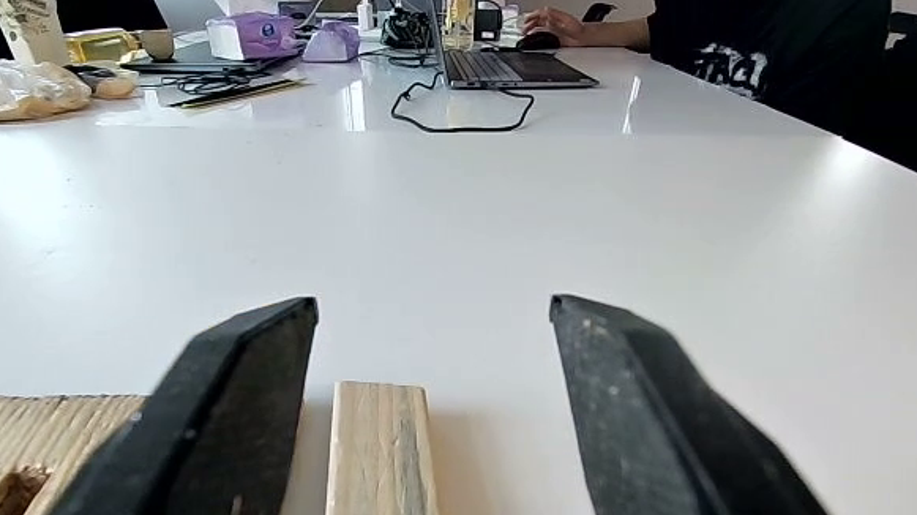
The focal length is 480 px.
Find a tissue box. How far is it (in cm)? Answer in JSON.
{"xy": [248, 35], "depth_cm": 79.0}
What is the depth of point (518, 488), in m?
0.154
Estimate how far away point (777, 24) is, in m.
0.802
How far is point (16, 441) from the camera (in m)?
0.139
